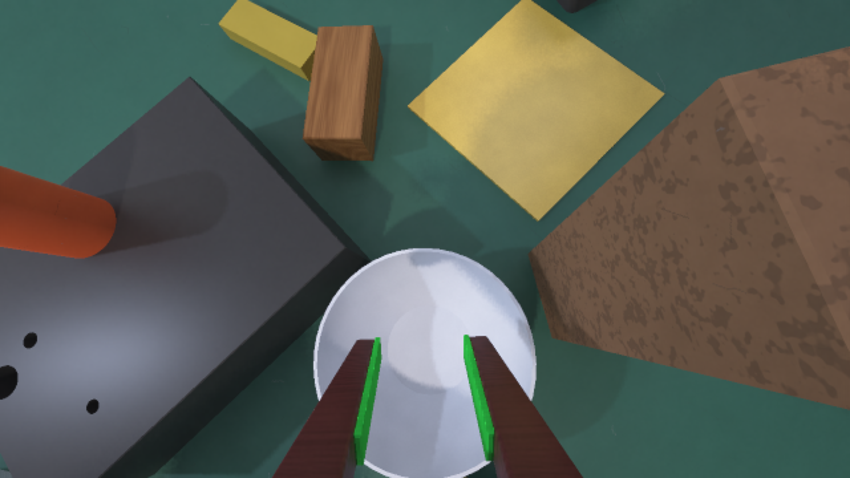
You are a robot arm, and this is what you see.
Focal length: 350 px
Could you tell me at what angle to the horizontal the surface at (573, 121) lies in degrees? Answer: 0
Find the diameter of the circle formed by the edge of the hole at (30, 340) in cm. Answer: 0.7
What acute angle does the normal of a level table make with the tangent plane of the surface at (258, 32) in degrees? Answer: 90
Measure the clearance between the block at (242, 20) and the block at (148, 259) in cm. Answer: 4.7
